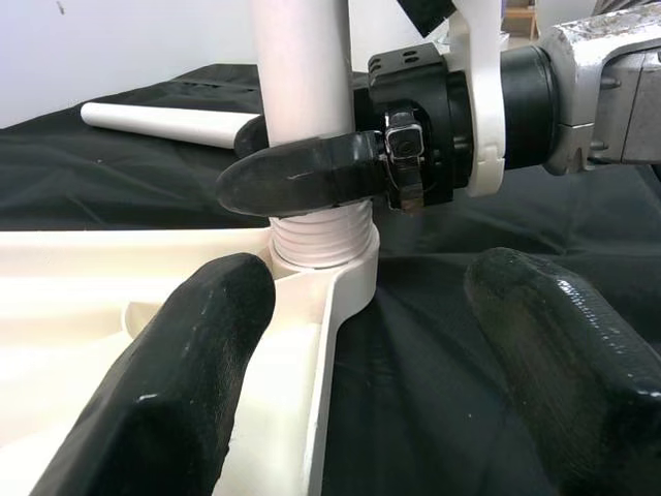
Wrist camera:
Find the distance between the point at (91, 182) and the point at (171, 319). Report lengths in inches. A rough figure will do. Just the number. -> 14
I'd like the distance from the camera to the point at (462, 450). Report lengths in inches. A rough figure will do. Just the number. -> 6
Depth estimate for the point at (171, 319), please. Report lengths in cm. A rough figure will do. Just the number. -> 7
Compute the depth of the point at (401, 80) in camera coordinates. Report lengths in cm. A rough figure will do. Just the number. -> 15
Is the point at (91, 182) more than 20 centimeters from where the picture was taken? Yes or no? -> Yes.
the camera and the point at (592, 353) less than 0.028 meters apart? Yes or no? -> No.
